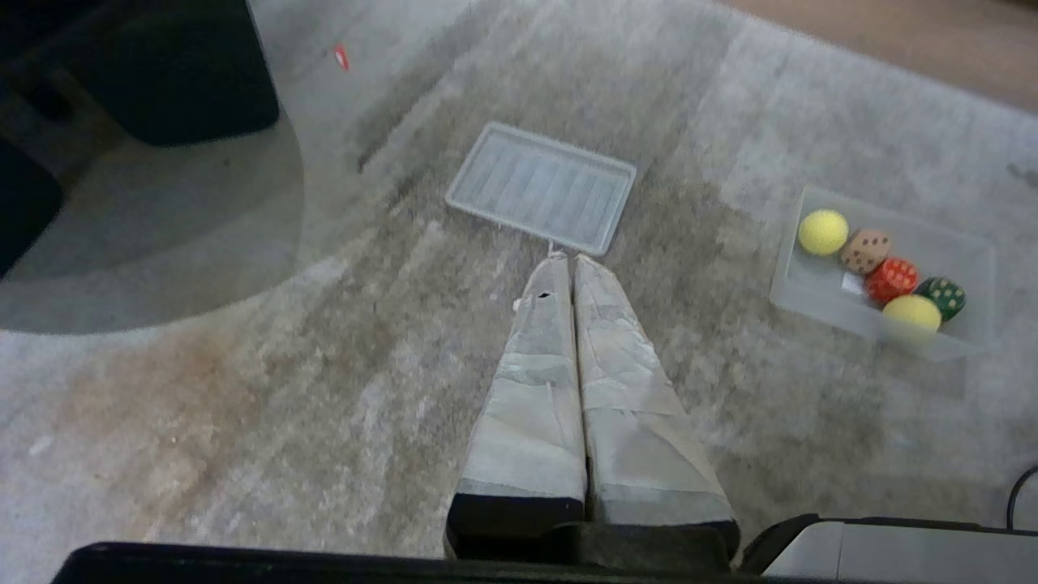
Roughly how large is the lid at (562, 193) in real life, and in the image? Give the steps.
Actual size ~ 27.3 cm
Edge pixels: (465, 160), (621, 213)
Size in the image = sqrt((621 - 465)**2 + (213 - 160)**2) = 165 px
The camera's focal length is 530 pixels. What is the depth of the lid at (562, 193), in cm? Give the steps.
Distance from the camera = focal length * actual size / size in the image = 530 * 27.3 / 165 = 87.7 cm
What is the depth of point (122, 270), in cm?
79.5
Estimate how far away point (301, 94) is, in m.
0.95
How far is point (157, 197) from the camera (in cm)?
85.5
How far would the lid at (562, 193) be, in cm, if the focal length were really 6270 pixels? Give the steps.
Distance from the camera = focal length * actual size / size in the image = 6270 * 27.3 / 165 = 1037.4 cm
